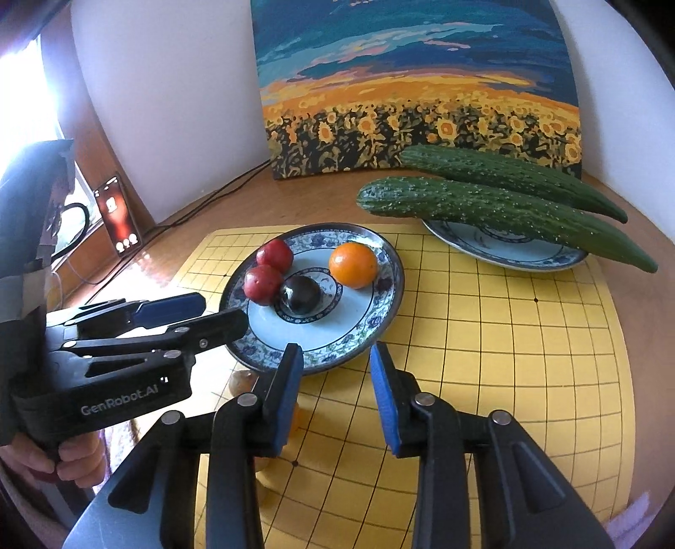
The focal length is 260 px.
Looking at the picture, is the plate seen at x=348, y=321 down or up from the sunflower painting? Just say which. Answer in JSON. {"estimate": "down"}
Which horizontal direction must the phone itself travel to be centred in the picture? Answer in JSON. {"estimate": "right"}
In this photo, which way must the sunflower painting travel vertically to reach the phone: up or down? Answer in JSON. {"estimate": "down"}
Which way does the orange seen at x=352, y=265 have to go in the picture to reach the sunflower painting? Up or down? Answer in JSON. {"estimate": "up"}
